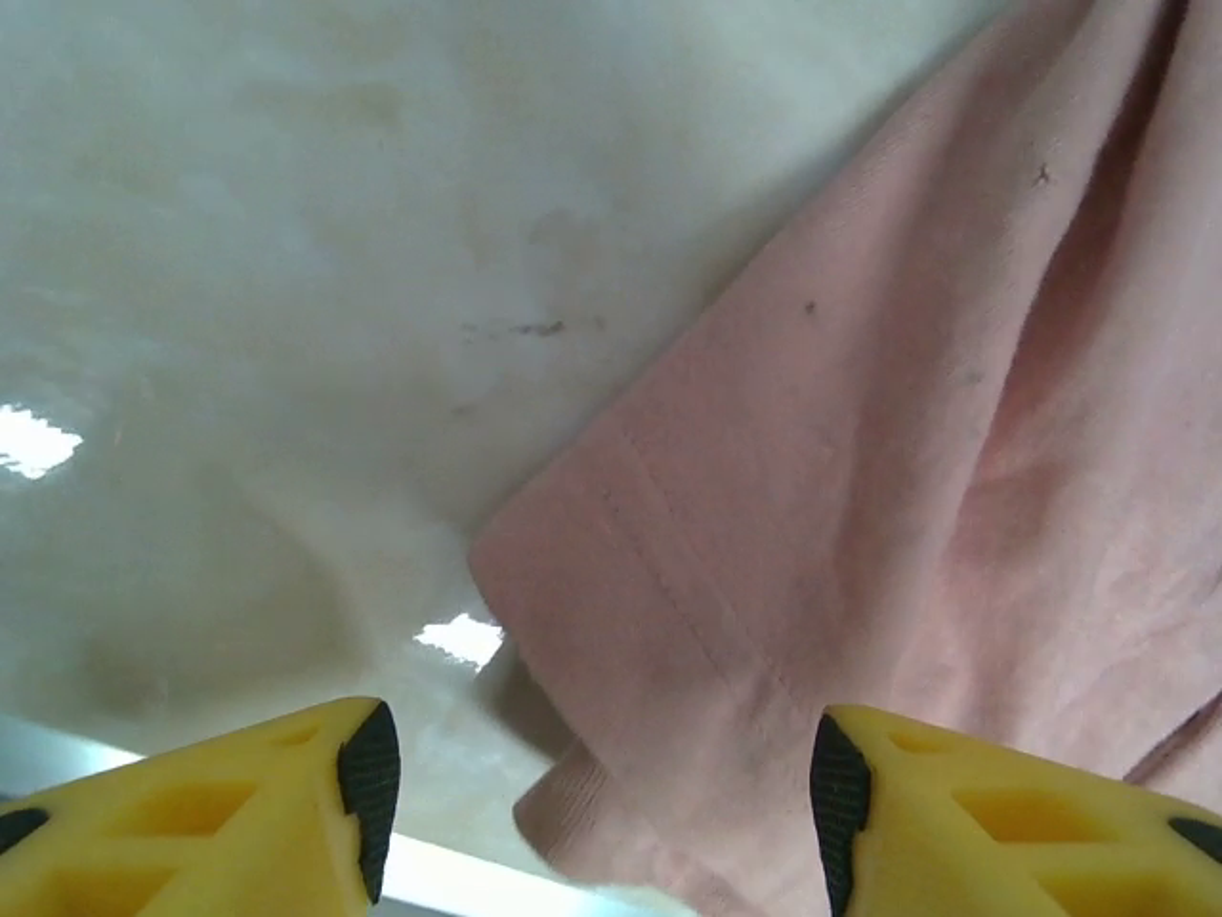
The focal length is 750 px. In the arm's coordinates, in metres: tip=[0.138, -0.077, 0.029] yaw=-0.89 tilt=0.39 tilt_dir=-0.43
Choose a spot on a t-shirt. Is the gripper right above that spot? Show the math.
T-shirt: at (917, 480)
Going straight down, the gripper lands at: (557, 657)
Gap right in the image ≈ 0.057 m
Gap up in the image ≈ 0.024 m
Image right, in the arm's axes = (cos(yaw), sin(yaw)) = (cos(-0.89), sin(-0.89)) = (0.629, -0.777)
Image up, in the arm's axes = (-sin(yaw), cos(yaw)) = (0.777, 0.629)
Move = gap right * image right + gap up * image up = 0.057 * (0.629, -0.777) + 0.024 * (0.777, 0.629) = (0.055, -0.029) m
Goal = tip + move = (0.138, -0.077) + (0.055, -0.029) = (0.193, -0.106) m
Distance to move = sqrt(0.055^2 + (-0.029)^2) = 0.062 m
Lined up (within 0.02 m)? 0.062 >= 0.02, so no
